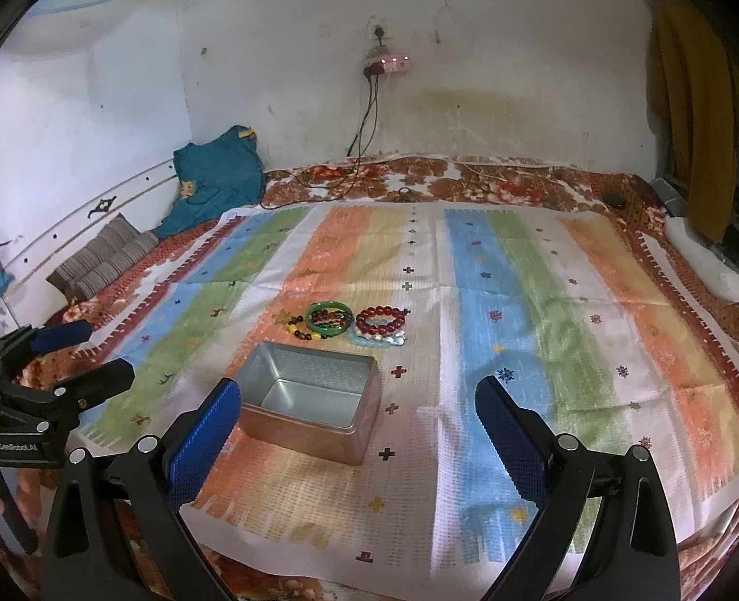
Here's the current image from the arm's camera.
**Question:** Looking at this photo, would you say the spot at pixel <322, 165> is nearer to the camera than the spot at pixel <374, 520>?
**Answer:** Nope

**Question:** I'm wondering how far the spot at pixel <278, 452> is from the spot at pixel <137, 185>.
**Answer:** 119.6 centimeters

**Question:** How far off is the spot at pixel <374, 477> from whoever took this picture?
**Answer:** 24.3 centimeters

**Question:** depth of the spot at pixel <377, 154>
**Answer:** 105.2 centimeters

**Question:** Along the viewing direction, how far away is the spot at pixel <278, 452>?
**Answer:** 27.2 centimeters

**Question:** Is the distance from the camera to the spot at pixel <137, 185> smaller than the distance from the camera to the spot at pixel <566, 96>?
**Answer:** Nope

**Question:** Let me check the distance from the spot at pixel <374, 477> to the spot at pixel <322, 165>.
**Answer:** 112.9 centimeters

